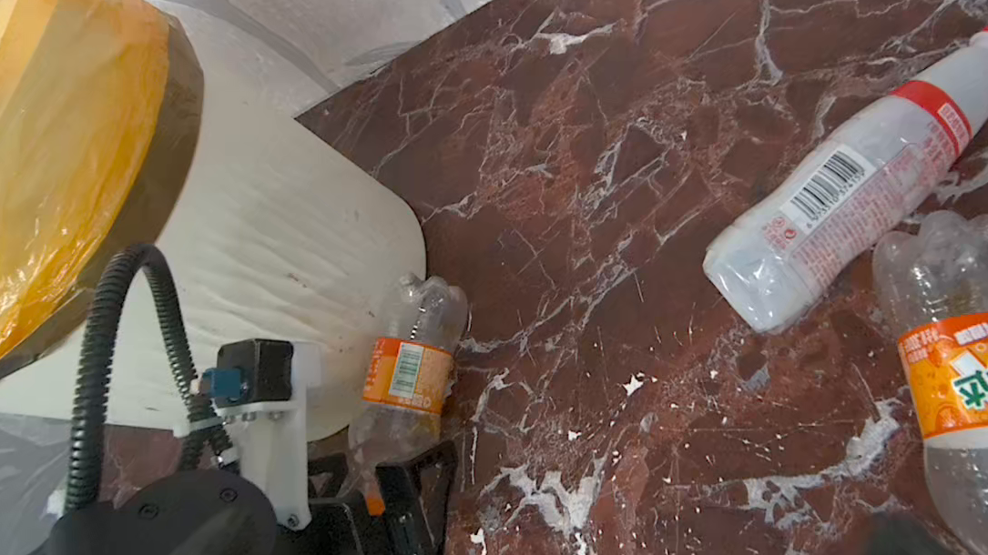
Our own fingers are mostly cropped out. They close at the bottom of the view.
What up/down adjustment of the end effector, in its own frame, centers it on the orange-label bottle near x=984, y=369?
Go 8.0 cm down.
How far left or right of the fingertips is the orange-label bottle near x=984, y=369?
Probably 16.9 cm right.
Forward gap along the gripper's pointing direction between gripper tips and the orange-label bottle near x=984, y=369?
Around 12.6 cm forward.
